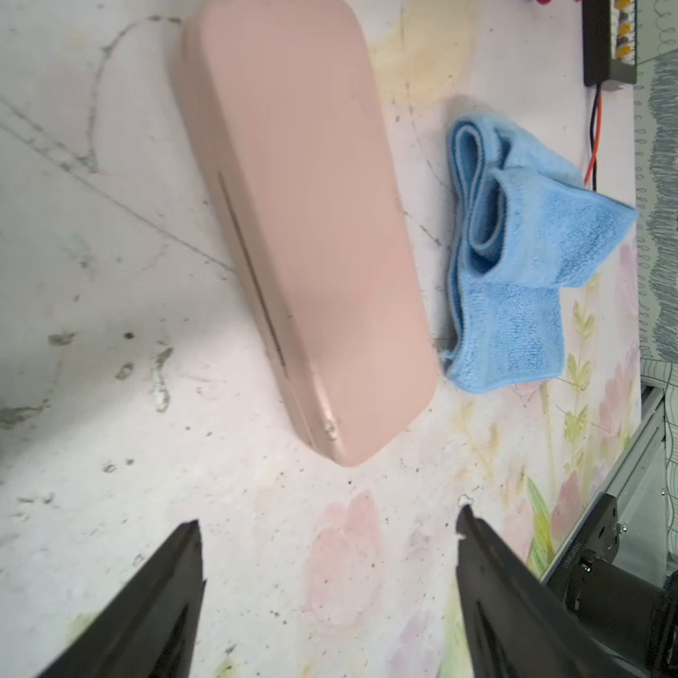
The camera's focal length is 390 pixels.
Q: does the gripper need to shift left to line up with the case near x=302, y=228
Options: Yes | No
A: Yes
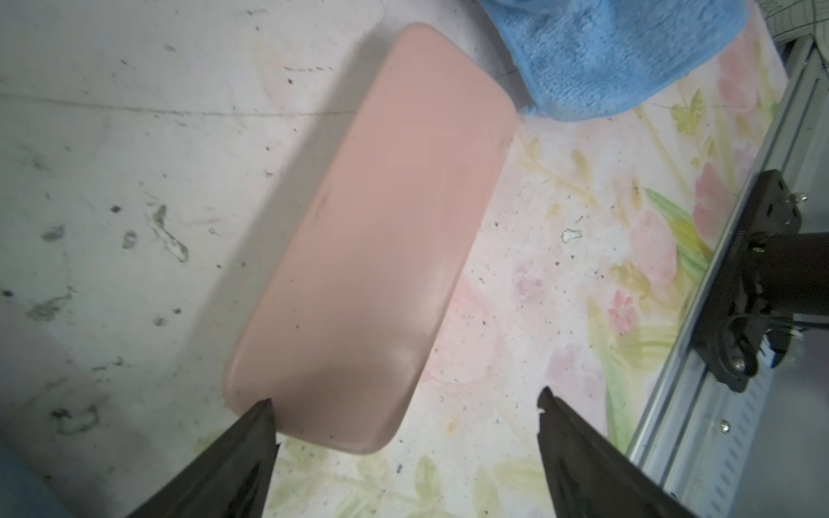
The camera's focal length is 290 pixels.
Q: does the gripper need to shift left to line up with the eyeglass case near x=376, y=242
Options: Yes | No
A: Yes
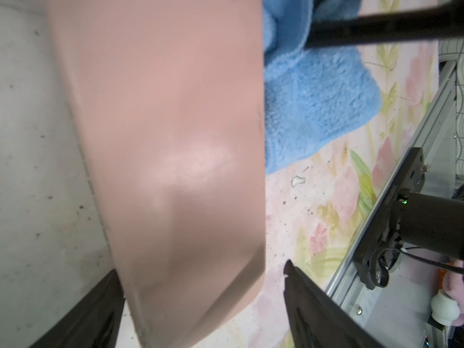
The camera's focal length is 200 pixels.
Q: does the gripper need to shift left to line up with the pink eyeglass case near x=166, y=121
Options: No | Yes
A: Yes
